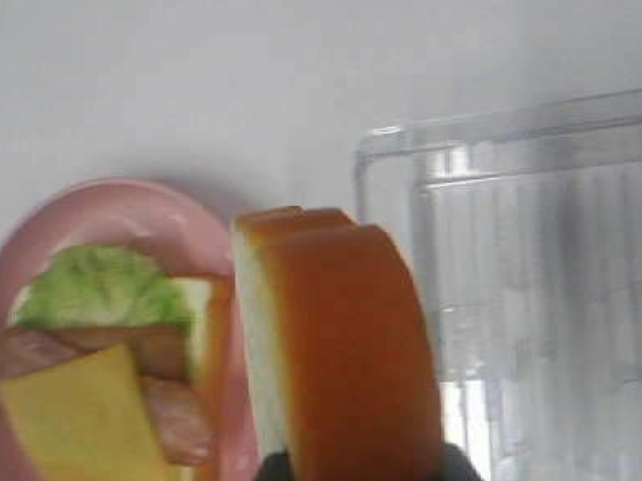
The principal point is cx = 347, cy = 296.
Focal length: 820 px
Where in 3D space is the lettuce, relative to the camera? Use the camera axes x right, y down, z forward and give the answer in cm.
(-13.2, -0.5, 42.8)
